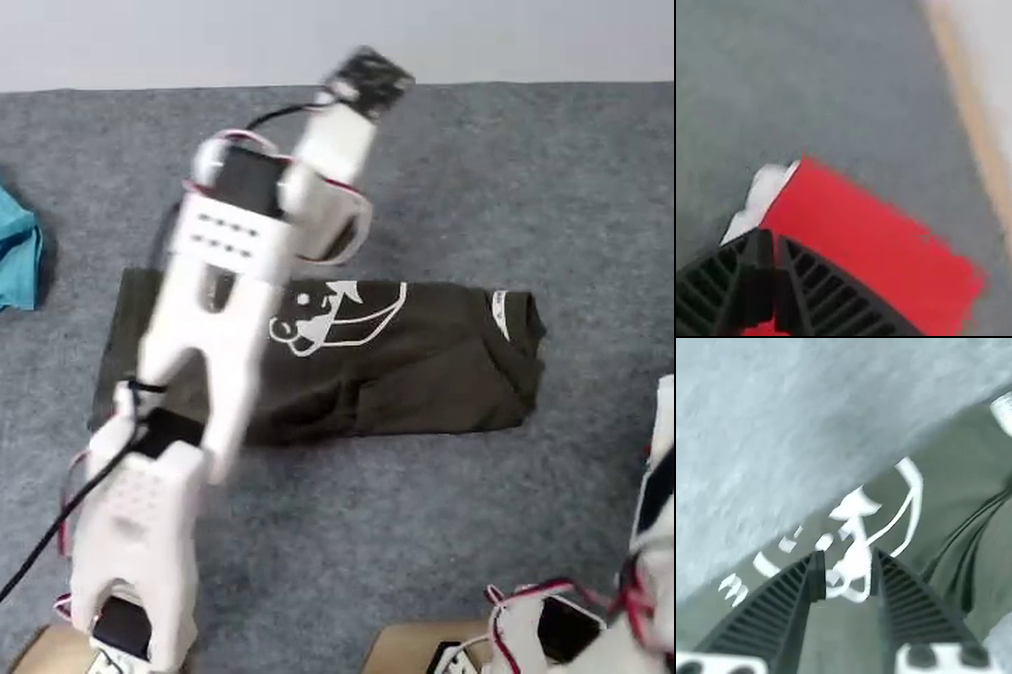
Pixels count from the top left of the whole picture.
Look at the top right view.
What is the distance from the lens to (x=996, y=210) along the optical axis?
58.2cm

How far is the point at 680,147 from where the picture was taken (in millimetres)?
430

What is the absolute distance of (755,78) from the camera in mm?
498

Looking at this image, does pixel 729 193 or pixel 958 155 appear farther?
pixel 958 155

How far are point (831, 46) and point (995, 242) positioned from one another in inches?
9.15

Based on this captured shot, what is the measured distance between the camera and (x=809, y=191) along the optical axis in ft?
1.371

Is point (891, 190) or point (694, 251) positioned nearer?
point (694, 251)

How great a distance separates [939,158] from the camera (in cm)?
57.1

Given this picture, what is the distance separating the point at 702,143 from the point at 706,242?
0.078m

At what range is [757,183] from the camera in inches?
16.76

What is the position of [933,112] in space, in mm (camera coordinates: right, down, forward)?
(88, -54, 597)

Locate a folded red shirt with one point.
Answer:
(876, 277)

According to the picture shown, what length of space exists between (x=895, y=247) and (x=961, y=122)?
0.239 metres

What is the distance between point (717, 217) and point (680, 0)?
19.7 centimetres

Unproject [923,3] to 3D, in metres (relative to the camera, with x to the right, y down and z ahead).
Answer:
(0.087, -0.182, 0.670)

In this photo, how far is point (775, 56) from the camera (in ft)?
1.709

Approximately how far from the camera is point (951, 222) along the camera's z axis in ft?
1.764
